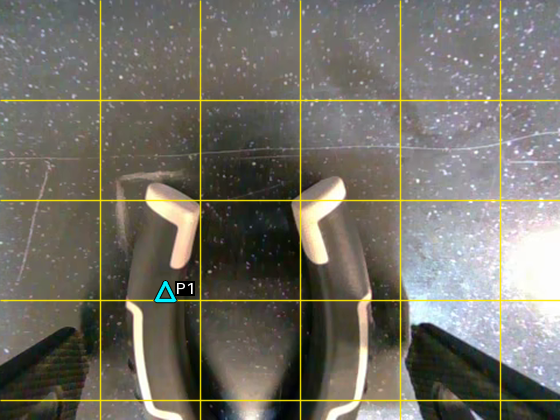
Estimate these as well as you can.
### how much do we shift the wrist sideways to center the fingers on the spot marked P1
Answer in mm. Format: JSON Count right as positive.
{"right_mm": -16}

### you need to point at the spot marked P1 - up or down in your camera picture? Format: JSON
{"answer": "up"}

